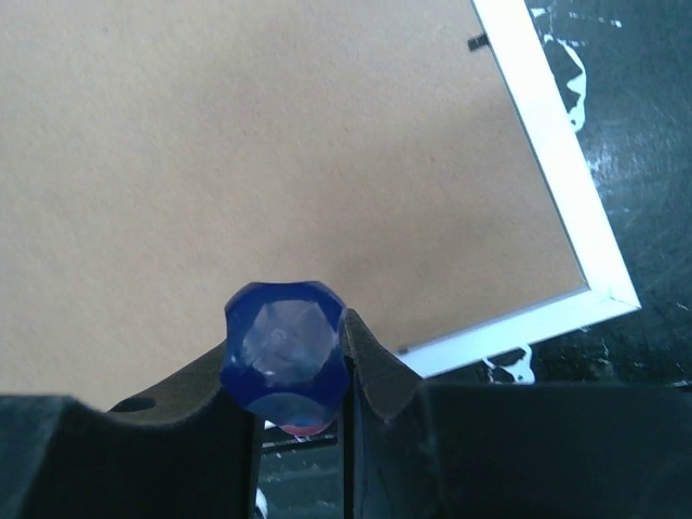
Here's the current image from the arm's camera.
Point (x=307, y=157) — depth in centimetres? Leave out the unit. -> 21.0
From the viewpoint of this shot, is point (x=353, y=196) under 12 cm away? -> Nope.
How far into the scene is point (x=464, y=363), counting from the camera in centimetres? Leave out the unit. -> 23.4
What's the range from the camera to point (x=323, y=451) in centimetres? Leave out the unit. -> 27.9
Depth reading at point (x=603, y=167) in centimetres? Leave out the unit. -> 19.5
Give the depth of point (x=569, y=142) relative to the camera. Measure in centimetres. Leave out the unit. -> 19.3
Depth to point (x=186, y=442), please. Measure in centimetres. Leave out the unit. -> 5.5
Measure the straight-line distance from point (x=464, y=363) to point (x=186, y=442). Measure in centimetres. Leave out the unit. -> 19.8
